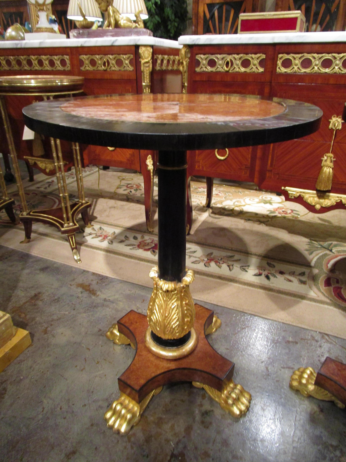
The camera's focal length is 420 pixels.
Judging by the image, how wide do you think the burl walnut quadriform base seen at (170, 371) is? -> 32.6 cm
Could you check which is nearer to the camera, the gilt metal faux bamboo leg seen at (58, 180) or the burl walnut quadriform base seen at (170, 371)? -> the burl walnut quadriform base
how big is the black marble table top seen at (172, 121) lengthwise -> 59.1 cm
